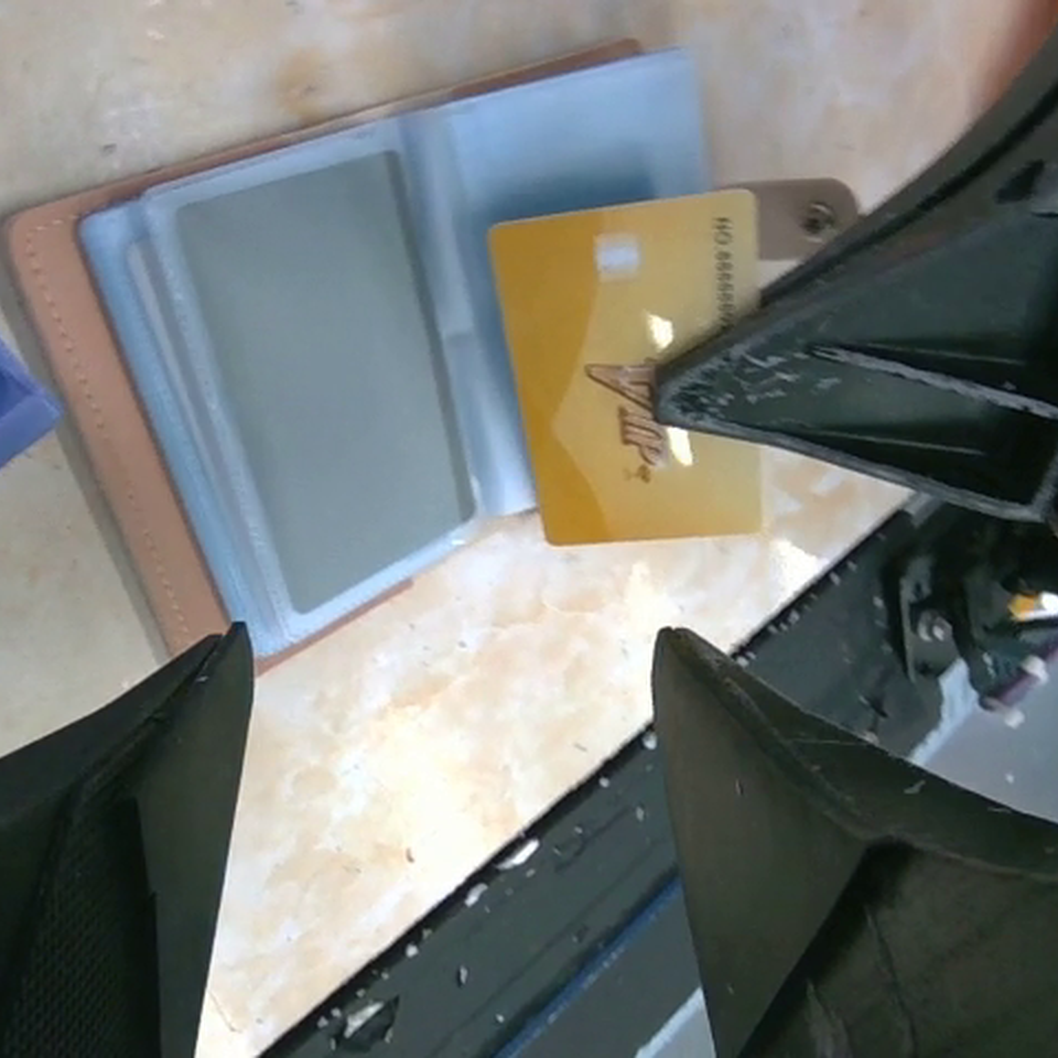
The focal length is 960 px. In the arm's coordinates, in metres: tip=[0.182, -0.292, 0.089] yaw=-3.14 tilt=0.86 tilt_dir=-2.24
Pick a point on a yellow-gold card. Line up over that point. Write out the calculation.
Yellow-gold card: at (624, 276)
Where the gripper would land: (271, 564)
Gap right in the picture ≈ 0.070 m
Gap up in the picture ≈ 0.059 m
Picture right, in the arm's axes = (cos(yaw), sin(yaw)) = (cos(-3.14), sin(-3.14)) = (-1.000, -0.002)
Picture up, in the arm's axes = (-sin(yaw), cos(yaw)) = (0.002, -1.000)
Move = gap right × picture right + gap up × picture up = 0.070 × (-1.000, -0.002) + 0.059 × (0.002, -1.000) = (-0.070, -0.059) m
Target = tip + move = (0.182, -0.292) + (-0.070, -0.059) = (0.112, -0.351) m
Distance to move = √((-0.070)² + (-0.059)²) = 0.092 m
Lined up before moving (within 0.02 m)? 0.092 ≥ 0.02, so no
